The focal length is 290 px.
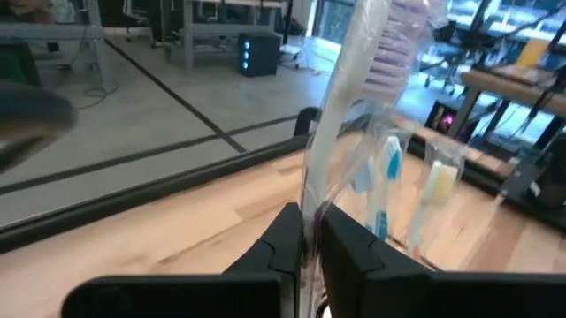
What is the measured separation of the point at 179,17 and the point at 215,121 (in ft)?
5.55

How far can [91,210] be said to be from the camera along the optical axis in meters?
0.33

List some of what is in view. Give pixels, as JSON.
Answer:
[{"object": "clear-wrapped toothbrush", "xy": [355, 105]}]

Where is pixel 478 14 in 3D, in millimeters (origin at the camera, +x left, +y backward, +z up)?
(-2193, -3199, 1665)

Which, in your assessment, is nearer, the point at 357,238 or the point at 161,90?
the point at 357,238

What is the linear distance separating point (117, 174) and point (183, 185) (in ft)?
4.95

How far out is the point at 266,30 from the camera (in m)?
3.56

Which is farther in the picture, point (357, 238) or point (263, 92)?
point (263, 92)

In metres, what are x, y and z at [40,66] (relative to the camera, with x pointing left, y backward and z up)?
(2.270, -2.631, 0.884)

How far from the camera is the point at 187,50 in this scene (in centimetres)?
314.4

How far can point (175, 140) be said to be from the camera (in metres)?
2.07

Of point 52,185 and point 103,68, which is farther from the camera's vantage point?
point 103,68

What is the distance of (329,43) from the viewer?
4852 millimetres

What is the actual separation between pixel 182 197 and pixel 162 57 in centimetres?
380.2

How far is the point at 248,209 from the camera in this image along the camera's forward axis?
39.6 cm

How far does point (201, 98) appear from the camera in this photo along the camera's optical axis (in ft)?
9.13

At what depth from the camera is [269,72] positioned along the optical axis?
12.140 ft

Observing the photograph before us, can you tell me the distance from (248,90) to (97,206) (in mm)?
2977
